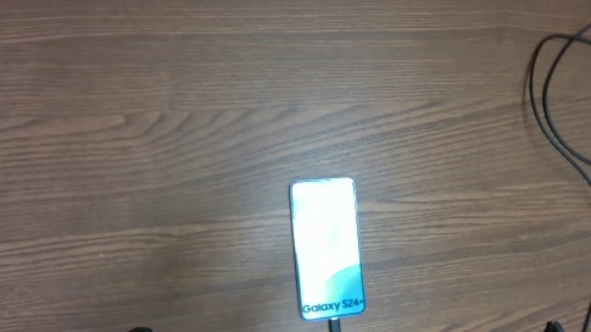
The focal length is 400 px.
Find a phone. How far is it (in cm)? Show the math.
Position in the image: (323, 202)
Edges: (321, 180), (333, 317)
Size in the image = sqrt((333 - 321)**2 + (317 - 180)**2) = 138 px
Real size ~ 15.7 cm
Depth = focal length * real size / size in the image = 400 * 15.7 / 138 = 45.5 cm
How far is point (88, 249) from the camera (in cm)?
40.2
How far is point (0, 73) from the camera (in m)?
0.394
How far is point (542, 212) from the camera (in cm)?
53.6
